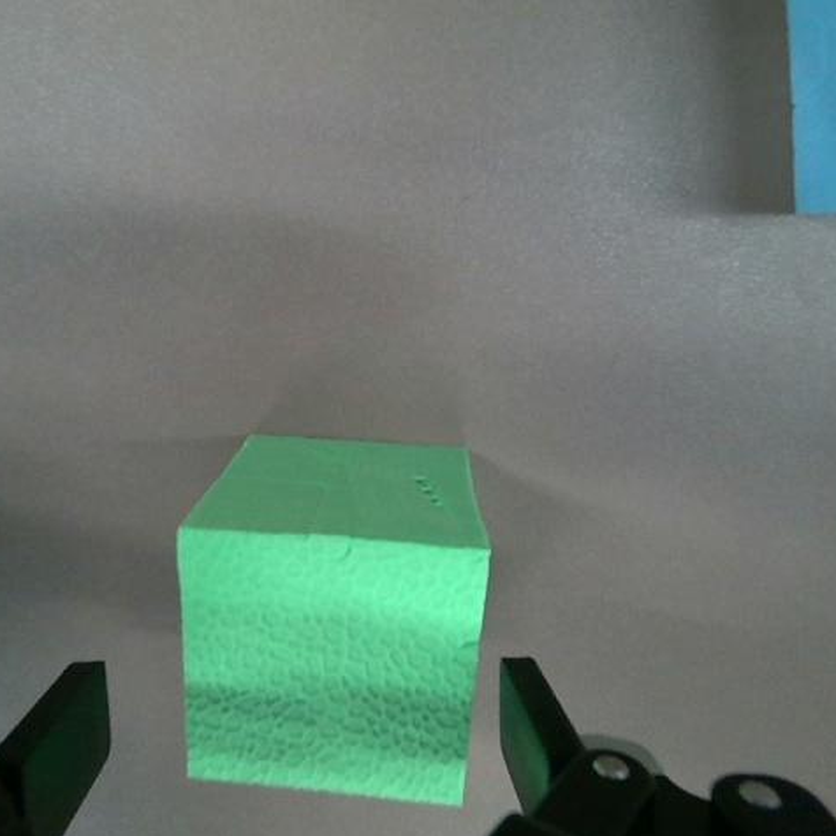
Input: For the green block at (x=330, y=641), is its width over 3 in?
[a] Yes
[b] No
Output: b
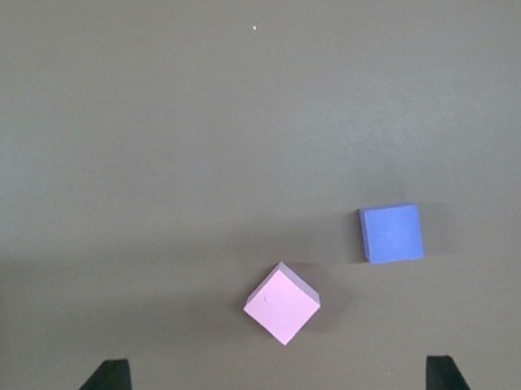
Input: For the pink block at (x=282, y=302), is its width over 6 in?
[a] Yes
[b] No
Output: b
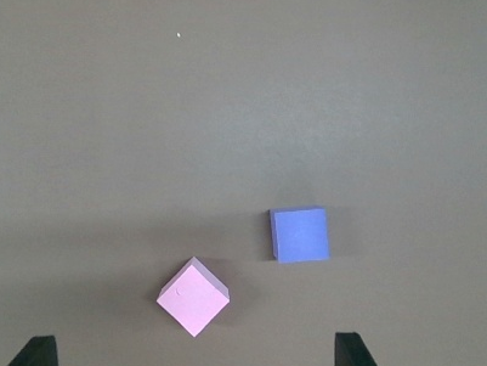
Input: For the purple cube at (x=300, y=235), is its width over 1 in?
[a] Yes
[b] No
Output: a
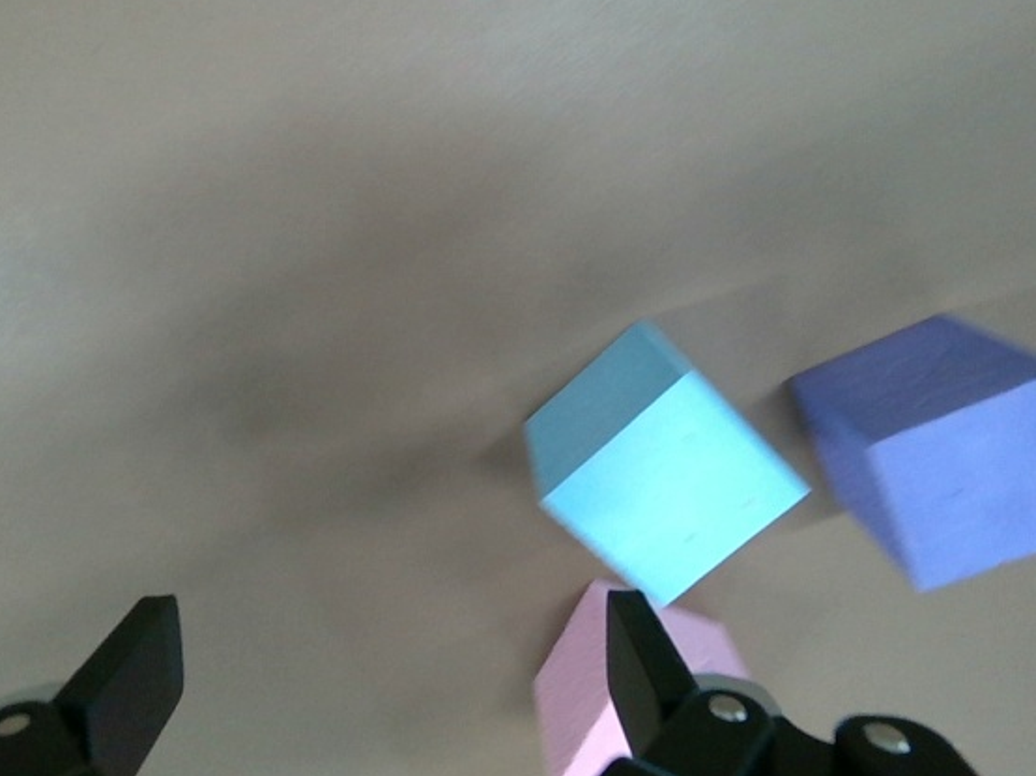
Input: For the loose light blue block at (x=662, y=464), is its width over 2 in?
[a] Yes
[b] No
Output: a
